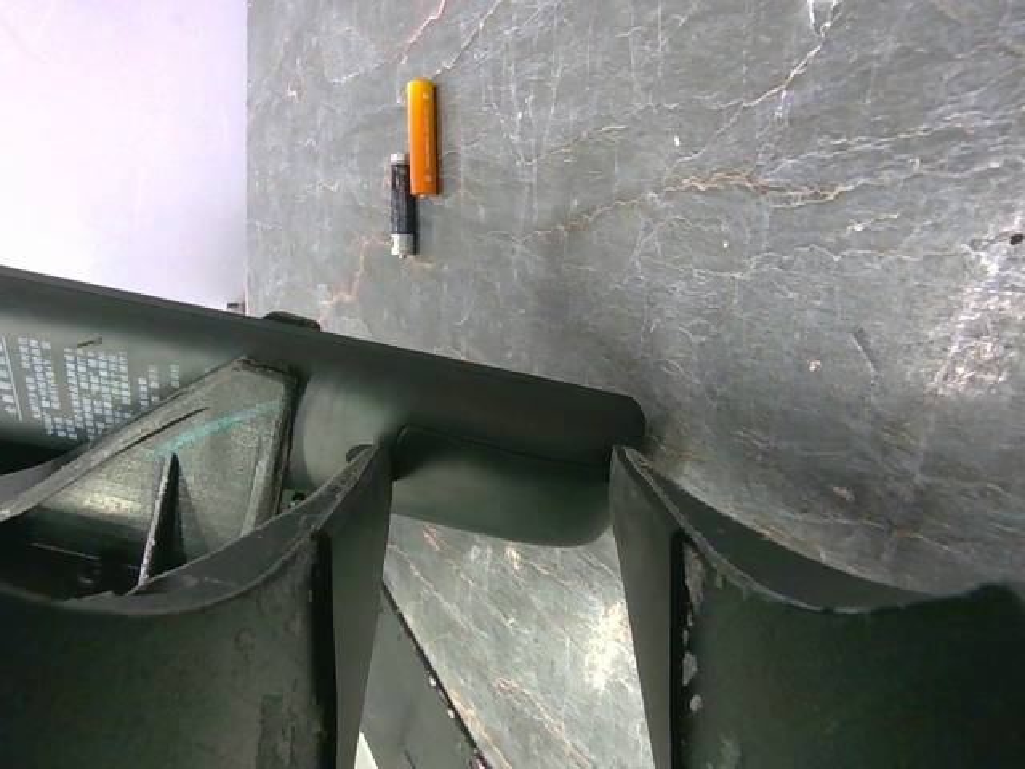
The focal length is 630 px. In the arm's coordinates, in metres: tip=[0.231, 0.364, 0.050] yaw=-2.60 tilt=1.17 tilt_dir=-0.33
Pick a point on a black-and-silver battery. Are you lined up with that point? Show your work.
Black-and-silver battery: at (404, 204)
Spot straight below the gripper: (500, 462)
Error right in the picture ≈ -0.123 m
Error up in the picture ≈ 0.082 m
Picture right, in the arm's axes = (cos(yaw), sin(yaw)) = (cos(-2.60), sin(-2.60)) = (-0.857, -0.516)
Picture up, in the arm's axes = (-sin(yaw), cos(yaw)) = (0.516, -0.857)
Move = error right × picture right + error up × picture up = -0.123 × (-0.857, -0.516) + 0.082 × (0.516, -0.857) = (0.148, -0.007) m
Target = tip + move = (0.231, 0.364) + (0.148, -0.007) = (0.379, 0.357) m
Length of the move = √(0.148² + (-0.007)²) = 0.148 m
Lined up (within 0.02 m)? 0.148 ≥ 0.02, so no
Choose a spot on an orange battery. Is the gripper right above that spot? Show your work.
Orange battery: at (422, 88)
Spot straight below the gripper: (500, 462)
Error right in the picture ≈ -0.101 m
Error up in the picture ≈ 0.121 m
Picture right, in the arm's axes = (cos(yaw), sin(yaw)) = (cos(-2.60), sin(-2.60)) = (-0.857, -0.516)
Picture up, in the arm's axes = (-sin(yaw), cos(yaw)) = (0.516, -0.857)
Move = error right × picture right + error up × picture up = -0.101 × (-0.857, -0.516) + 0.121 × (0.516, -0.857) = (0.149, -0.052) m
Target = tip + move = (0.231, 0.364) + (0.149, -0.052) = (0.380, 0.312) m
Length of the move = √(0.149² + (-0.052)²) = 0.158 m
Lined up (within 0.02 m)? 0.158 ≥ 0.02, so no
